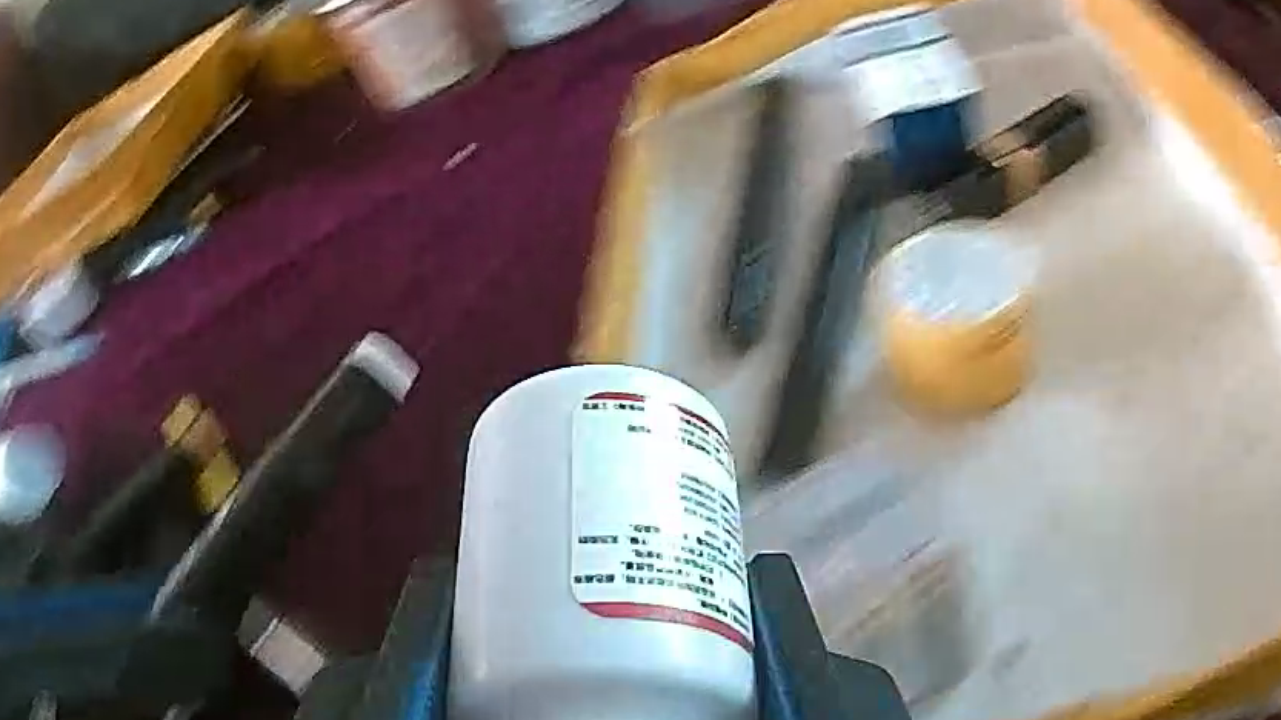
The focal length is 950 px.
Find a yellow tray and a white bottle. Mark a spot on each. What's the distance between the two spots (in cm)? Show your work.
Yellow tray: pixel (1227, 503), depth ≈ 18.1 cm
White bottle: pixel (603, 622), depth ≈ 9.2 cm
Offset across the image ≈ 14.7 cm
Depth offset = 18.1 − 9.2 = 8.9 cm
Total distance = √(offset across the image² + depth offset²) = √(14.7² + 8.9²) = 17.2 cm
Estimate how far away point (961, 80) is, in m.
0.284
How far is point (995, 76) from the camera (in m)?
0.335
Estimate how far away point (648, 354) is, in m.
0.288
